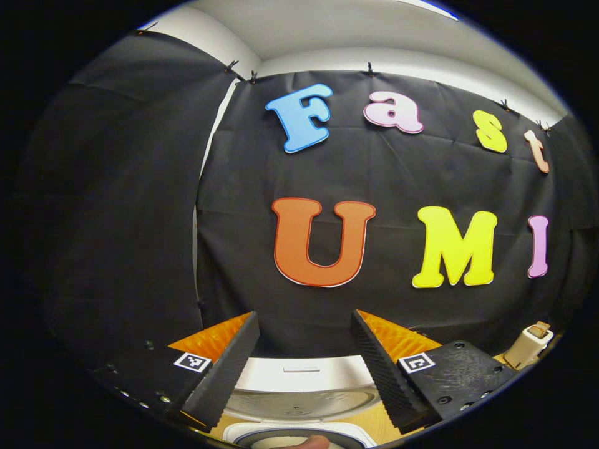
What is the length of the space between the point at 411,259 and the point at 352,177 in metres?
0.348

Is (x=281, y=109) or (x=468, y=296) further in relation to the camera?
(x=281, y=109)

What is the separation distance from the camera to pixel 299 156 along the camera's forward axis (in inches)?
25.54

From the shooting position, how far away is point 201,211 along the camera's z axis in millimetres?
657

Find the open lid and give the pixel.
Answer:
[301,380]

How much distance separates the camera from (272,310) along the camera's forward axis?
581 millimetres

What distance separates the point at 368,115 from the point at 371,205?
15.25 inches

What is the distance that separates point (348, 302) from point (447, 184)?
22.06 inches

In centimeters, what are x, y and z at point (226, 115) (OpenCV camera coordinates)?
(-32.8, -53.4, 70.2)

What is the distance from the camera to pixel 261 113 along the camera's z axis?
2.319 ft

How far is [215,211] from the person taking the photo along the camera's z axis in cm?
65.1

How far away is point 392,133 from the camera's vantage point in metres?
0.578

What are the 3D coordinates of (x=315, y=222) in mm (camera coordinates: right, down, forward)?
(49, -6, 611)

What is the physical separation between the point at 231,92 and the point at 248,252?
0.821 meters

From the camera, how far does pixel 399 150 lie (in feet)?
1.873

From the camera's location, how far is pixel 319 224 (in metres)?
0.608

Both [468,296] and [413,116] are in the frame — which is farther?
[413,116]

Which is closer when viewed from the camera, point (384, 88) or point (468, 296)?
point (468, 296)
